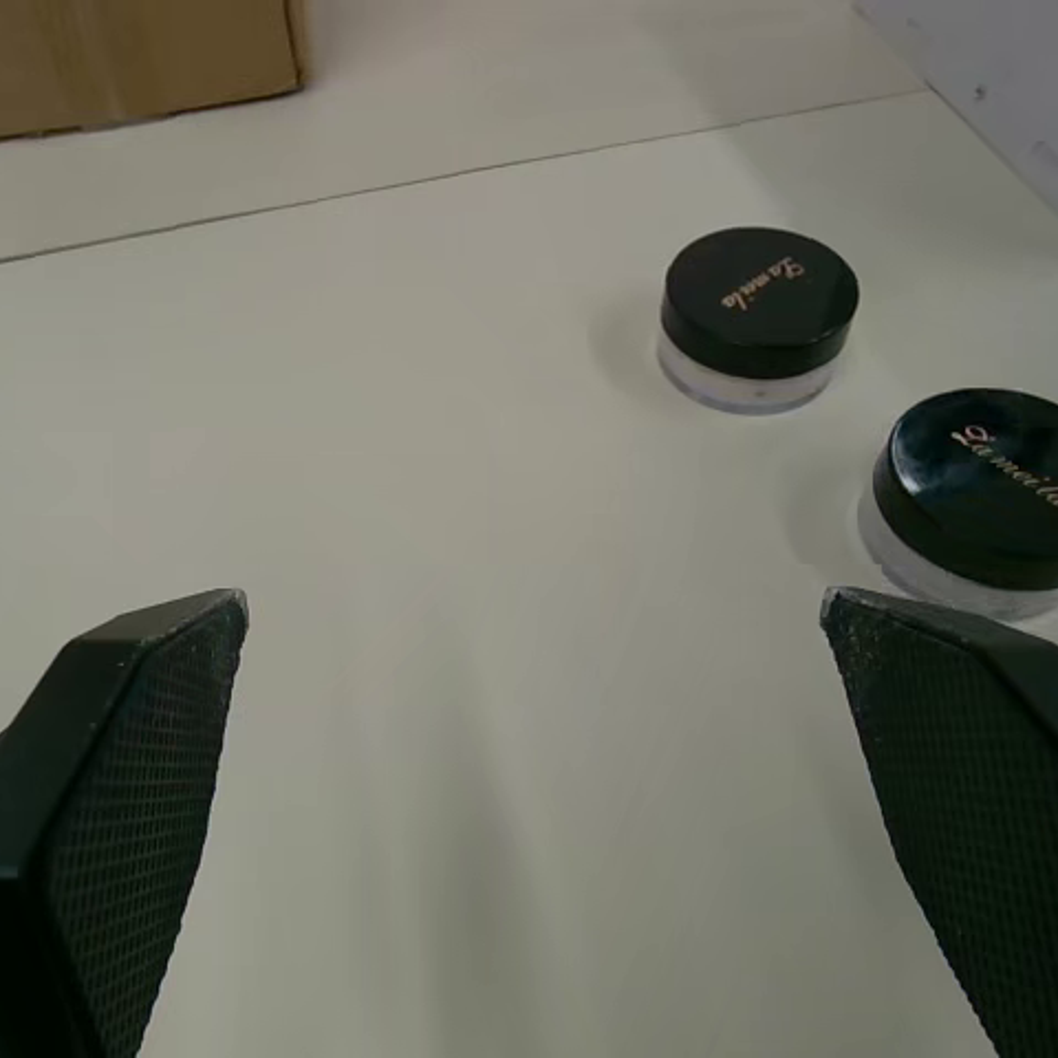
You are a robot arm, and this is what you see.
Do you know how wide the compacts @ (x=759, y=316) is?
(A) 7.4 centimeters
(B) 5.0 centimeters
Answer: B
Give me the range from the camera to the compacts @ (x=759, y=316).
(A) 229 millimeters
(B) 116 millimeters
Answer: A
